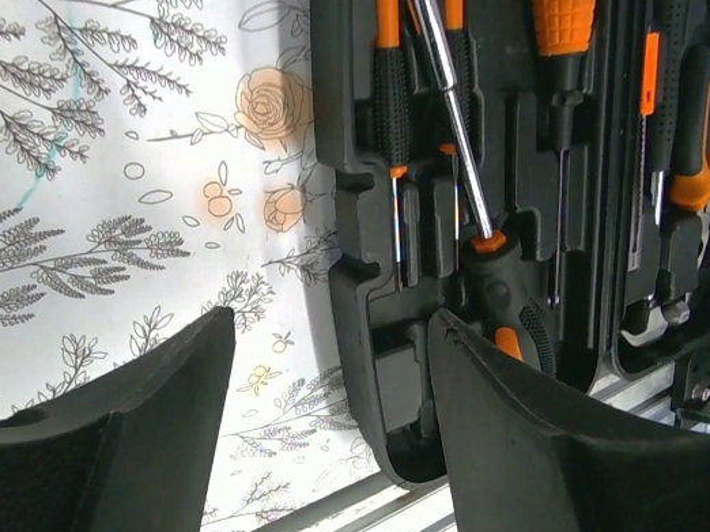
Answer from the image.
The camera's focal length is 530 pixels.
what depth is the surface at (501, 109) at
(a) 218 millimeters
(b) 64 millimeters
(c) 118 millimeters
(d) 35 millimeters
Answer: a
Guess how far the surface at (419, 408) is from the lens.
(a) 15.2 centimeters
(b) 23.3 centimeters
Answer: b
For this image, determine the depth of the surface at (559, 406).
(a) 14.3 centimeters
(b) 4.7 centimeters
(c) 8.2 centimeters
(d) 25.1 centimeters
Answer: c
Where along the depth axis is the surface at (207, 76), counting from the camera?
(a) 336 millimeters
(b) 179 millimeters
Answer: b
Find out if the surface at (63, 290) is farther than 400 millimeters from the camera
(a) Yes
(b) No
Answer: b
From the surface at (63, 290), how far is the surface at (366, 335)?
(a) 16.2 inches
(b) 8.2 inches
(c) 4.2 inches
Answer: c
